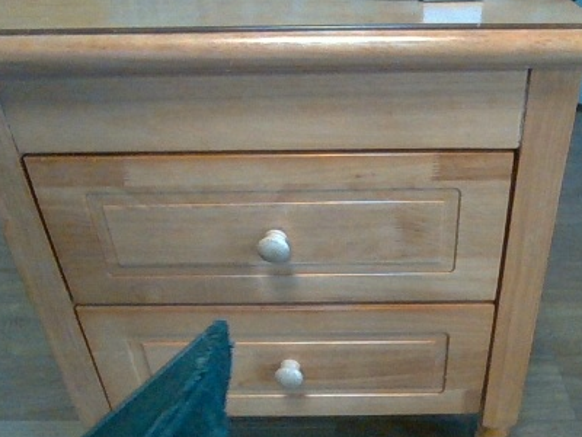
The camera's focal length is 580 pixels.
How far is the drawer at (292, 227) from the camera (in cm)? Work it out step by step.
Real size ≈ 36.8 cm
Edges: (49, 230), (504, 226)
Size in pixels = √((504 - 49)² + (230 - 226)²) = 455 px
Depth = focal length × real size / size in pixels = 580 × 36.8 / 455 = 46.9 cm
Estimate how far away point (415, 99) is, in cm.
40.7
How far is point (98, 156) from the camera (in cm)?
43.5
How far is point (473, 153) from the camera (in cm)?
43.0
